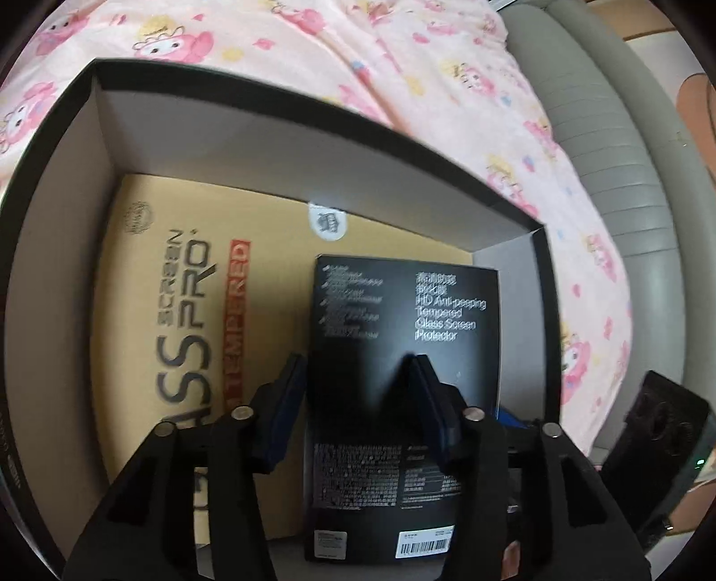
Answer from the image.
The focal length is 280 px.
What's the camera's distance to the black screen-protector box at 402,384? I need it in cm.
Around 11.7 cm.
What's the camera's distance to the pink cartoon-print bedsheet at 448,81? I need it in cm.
Around 25.9 cm.
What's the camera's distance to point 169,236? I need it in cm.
Around 10.6 cm.
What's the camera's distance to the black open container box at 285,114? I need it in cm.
Around 8.2 cm.
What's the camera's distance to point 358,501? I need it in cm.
Around 10.5 cm.
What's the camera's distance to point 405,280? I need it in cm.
Around 12.4 cm.
